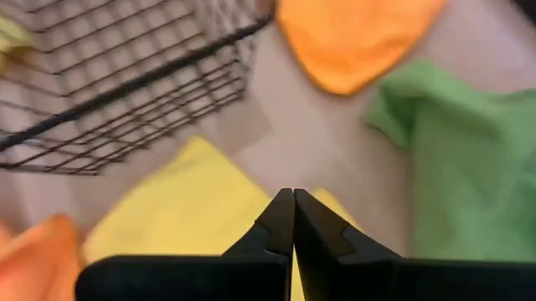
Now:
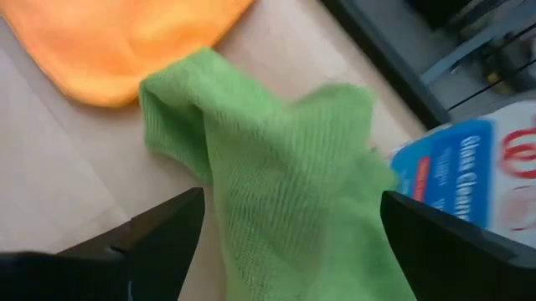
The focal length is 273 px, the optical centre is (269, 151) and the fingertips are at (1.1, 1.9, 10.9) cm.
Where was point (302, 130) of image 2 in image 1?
[511, 117]
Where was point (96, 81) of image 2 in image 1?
[334, 78]
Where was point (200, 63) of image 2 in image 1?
[425, 70]
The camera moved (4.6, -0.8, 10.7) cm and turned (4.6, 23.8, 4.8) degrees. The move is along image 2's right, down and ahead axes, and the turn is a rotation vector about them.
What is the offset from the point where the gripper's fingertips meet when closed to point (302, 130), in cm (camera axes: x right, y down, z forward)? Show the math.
In image 1: (511, 117)
Lens distortion: too large to triangulate
Estimated depth ≈ 11.1 cm
Right of the camera = (x − centre x) × depth ÷ focal length = (302 − 269) × 11.1 ÷ 273 = 1.3 cm
Down from the camera = (y − centre y) × depth ÷ focal length = (130 − 151) × 11.1 ÷ 273 = -0.9 cm
Offset = (right, down, depth) − fingertips = (1.3, -0.9, 11.1) − (1.1, 1.9, 10.9) = (0.2, -2.8, 0.2) cm
Is that point where the fingertips would close? no
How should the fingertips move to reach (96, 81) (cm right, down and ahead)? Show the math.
In image 1: (334, 78)
Lens distortion: small
Corrected for the turn = (334, 78) rotated by (-4.6, -23.8, -4.8) degrees = (213, 101)
Parallax in x = 213 − 96 = 117 px
Pixels from centre = 213 − 269 = -56 px
Depth = (focal length × move right − pixels from centre × move ahead) ÷ parallax = (273 × 4.6 − (-56) × 10.7) ÷ 117 = (1255.8 − (-599.2)) ÷ 117 = 1855 ÷ 117 = 15.9 cm
Right of the camera = (x − centre x) × depth ÷ focal length = (96 − 269) × 15.9 ÷ 273 = -10.1 cm
Down from the camera = (y − centre y) × depth ÷ focal length = (81 − 151) × 15.9 ÷ 273 = -4.1 cm
Offset = (right, down, depth) − fingertips = (-10.1, -4.1, 15.9) − (1.1, 1.9, 10.9) = (-11.2, -6.0, 5.0) cm
Is that point where the fingertips would close? no
